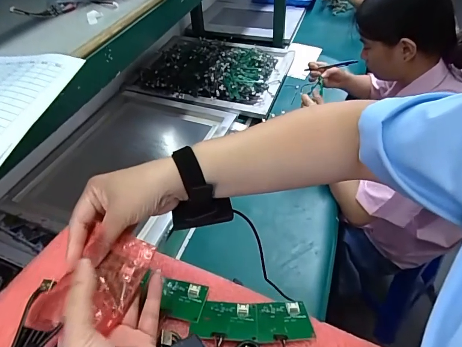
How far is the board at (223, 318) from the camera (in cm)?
36.4
